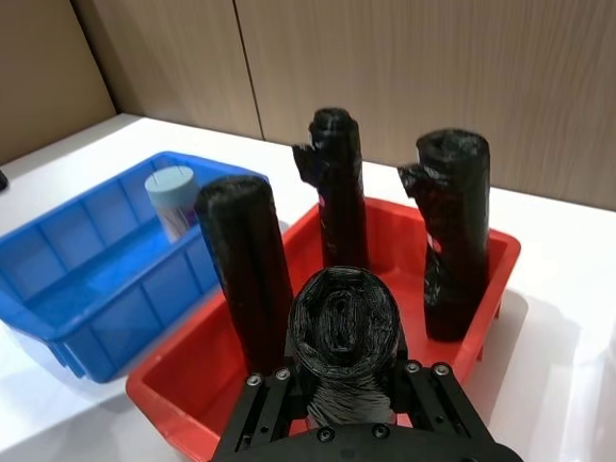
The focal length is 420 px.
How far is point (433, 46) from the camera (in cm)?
46.2
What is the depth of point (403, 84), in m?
0.505
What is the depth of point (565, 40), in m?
0.393
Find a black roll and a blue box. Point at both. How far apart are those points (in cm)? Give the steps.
Black roll: pixel (233, 206), depth ≈ 23.2 cm
Blue box: pixel (94, 281), depth ≈ 43.1 cm
Gap across the image ≈ 20.8 cm
Depth gap = 43.1 - 23.2 = 19.9 cm
Total distance = √(gap across the image² + depth gap²) = √(20.8² + 19.9²) = 28.8 cm
